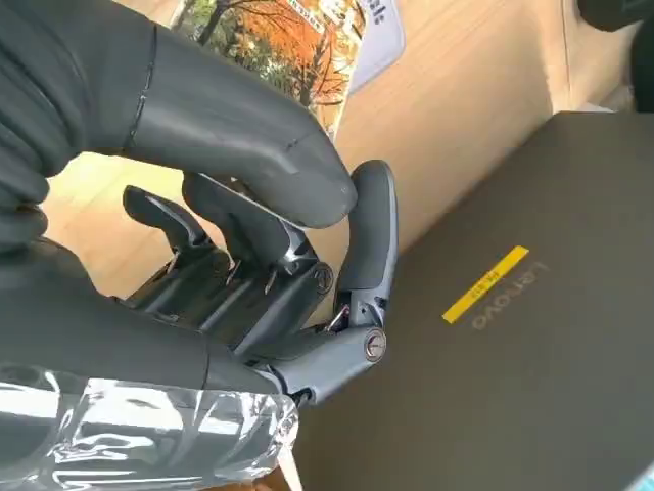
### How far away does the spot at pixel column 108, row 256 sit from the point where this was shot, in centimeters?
30 centimeters

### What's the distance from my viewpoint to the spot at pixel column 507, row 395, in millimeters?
233 millimeters

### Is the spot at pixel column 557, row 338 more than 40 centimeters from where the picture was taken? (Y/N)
N

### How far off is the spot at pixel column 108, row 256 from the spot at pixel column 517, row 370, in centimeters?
26 centimeters

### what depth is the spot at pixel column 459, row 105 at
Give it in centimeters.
36 centimeters

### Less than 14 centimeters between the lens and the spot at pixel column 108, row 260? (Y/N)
N

